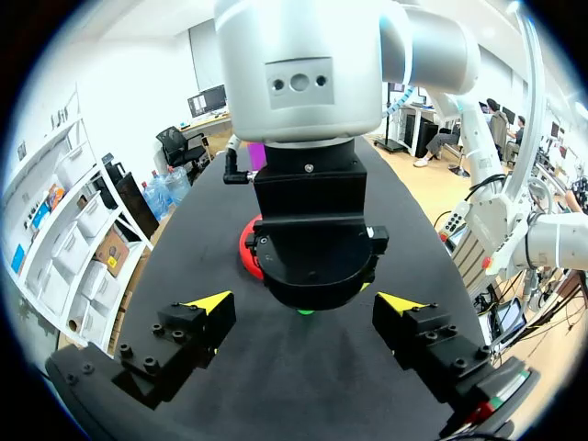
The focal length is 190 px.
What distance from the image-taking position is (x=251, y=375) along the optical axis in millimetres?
195

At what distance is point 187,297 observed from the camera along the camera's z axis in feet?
0.955

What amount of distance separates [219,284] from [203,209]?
268 millimetres

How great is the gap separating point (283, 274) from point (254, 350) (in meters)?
0.203

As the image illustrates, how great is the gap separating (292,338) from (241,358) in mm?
81

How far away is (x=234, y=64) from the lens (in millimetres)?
64

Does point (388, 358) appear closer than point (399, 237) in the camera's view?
Yes

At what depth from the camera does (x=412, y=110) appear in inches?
84.69

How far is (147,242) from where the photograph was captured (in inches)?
49.30

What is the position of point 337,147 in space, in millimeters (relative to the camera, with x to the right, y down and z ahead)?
(20, -45, 105)

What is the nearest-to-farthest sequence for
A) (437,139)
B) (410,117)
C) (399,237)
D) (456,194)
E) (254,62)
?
(254,62) < (399,237) < (456,194) < (437,139) < (410,117)

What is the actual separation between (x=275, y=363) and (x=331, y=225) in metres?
0.212

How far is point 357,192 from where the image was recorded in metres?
0.114

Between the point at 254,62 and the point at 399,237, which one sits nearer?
the point at 254,62

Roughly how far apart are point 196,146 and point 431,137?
3221 mm

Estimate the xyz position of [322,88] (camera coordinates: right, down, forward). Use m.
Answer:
(0.008, -0.059, 0.068)

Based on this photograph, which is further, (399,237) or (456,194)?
(456,194)

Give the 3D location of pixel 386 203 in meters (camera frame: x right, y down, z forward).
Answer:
(0.198, -0.050, 0.429)

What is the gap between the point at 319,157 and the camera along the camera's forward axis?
10.6cm

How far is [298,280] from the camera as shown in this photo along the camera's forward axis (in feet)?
0.310

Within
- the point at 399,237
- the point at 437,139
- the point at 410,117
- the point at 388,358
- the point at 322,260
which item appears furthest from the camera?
the point at 410,117

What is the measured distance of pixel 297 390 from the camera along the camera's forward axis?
17.8 centimetres

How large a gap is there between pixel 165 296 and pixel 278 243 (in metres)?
0.335
